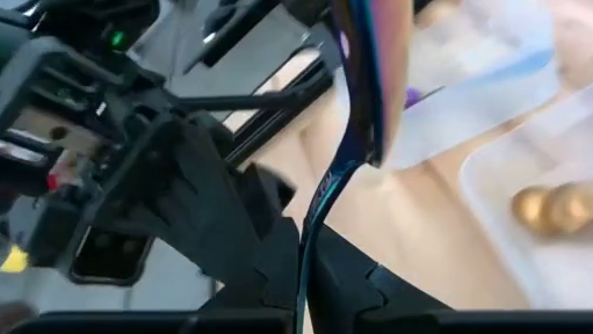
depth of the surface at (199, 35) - 108.8 cm
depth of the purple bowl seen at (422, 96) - 47.6 cm
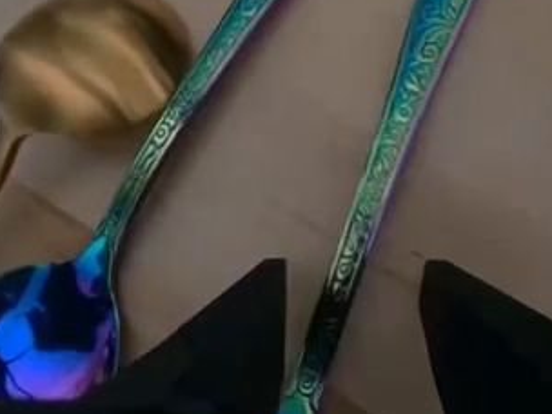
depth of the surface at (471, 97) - 10.3 cm
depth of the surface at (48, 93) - 11.3 cm
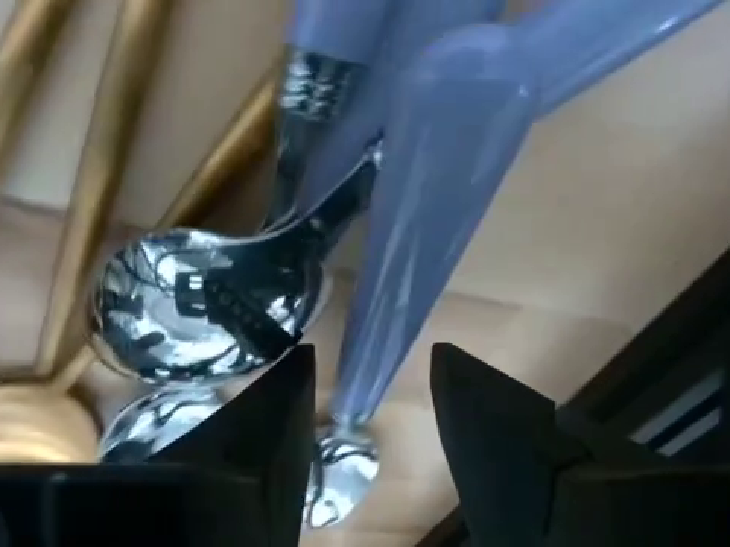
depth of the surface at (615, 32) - 7.3 cm
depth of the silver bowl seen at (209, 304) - 8.3 cm
